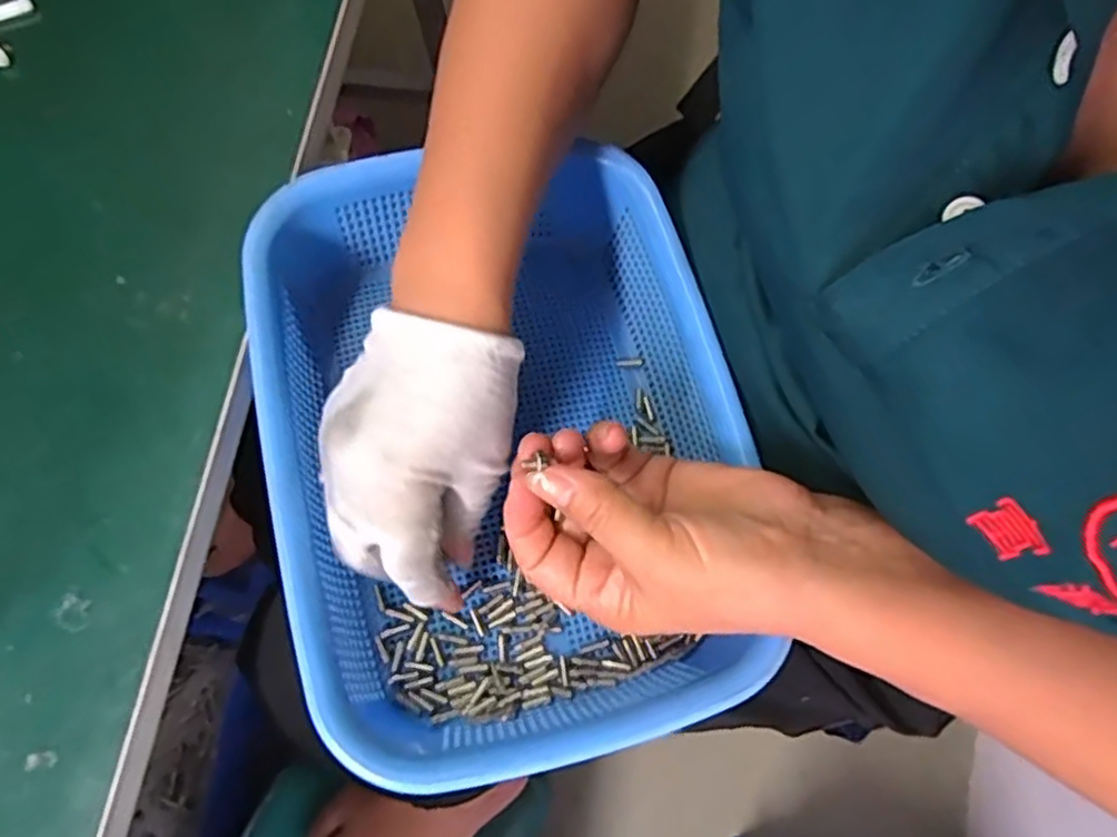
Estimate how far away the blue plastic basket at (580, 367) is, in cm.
36.9
